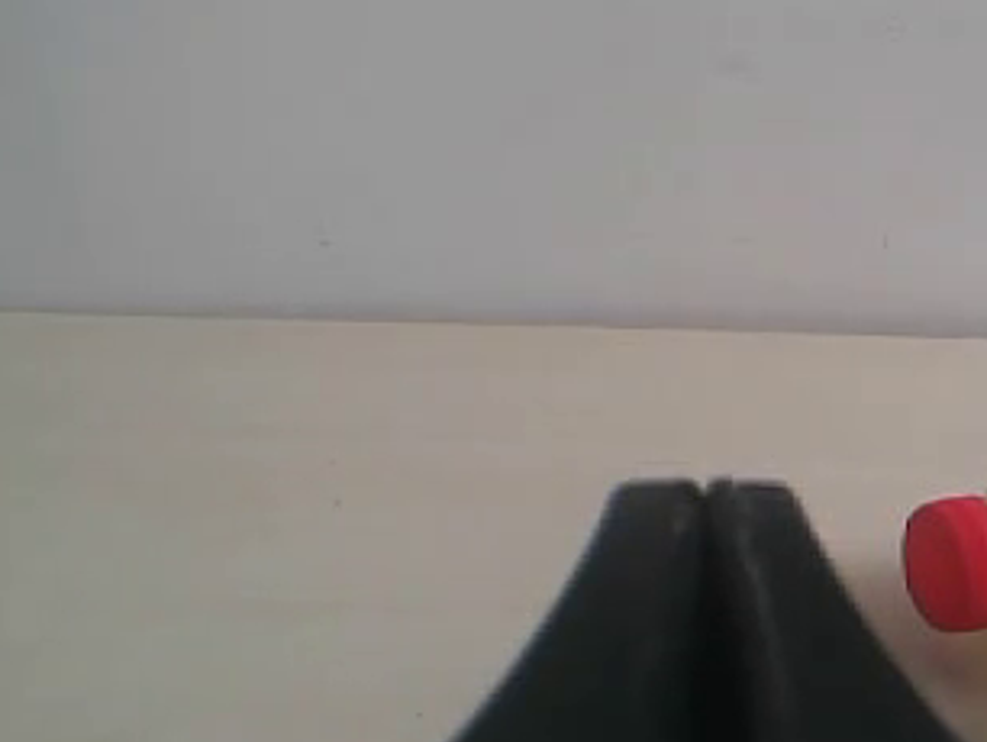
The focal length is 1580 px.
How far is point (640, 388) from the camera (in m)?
0.66
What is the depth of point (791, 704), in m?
0.09
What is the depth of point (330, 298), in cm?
70.4
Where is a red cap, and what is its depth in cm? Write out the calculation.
Location: (959, 556)
Opposite edges: (961, 498), (961, 630)
Span in the image = 630 − 498 = 132 px
Physical span ≈ 4.0 cm
Depth = focal length × physical span / span in the image = 1580 × 4.0 / 132 = 47.9 cm
